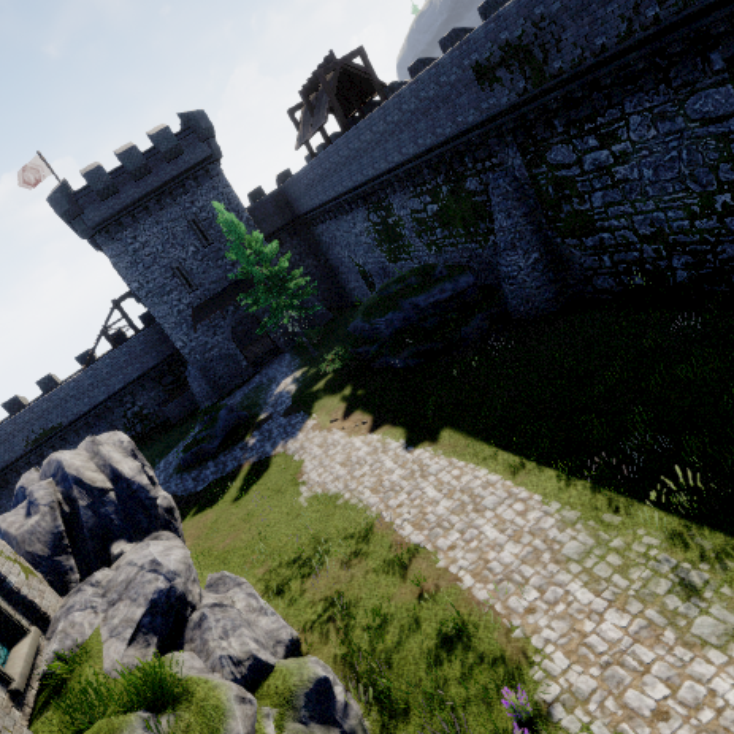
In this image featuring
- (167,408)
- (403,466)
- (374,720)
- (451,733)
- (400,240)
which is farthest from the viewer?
(167,408)

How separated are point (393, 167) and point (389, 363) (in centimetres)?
969

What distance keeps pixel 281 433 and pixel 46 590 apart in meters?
14.6

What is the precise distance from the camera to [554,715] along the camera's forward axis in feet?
26.2

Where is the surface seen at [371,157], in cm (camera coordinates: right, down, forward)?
(15, -1067, 2695)

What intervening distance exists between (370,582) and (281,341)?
28.9 m

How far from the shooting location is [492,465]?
48.1 feet

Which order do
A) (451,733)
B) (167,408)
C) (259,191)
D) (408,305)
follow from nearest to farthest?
(451,733)
(408,305)
(167,408)
(259,191)

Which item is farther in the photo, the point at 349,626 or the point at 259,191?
the point at 259,191

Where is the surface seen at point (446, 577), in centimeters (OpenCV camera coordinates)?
(182, 493, 1162)

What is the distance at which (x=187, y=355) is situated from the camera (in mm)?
37016

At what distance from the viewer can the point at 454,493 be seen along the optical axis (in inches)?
557

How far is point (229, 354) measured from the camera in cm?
3818

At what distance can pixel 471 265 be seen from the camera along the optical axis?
26.3 meters

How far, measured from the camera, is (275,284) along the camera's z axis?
30.7m

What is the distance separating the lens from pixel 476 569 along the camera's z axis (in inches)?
450

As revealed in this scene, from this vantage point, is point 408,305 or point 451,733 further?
point 408,305

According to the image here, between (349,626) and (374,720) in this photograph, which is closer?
(374,720)

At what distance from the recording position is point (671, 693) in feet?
24.8

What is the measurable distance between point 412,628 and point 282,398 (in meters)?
19.6

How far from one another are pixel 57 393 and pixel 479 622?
120 ft

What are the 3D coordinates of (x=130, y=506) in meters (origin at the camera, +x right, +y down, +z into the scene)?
(-6.56, 3.87, 13.46)

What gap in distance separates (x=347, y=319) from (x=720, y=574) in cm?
3019
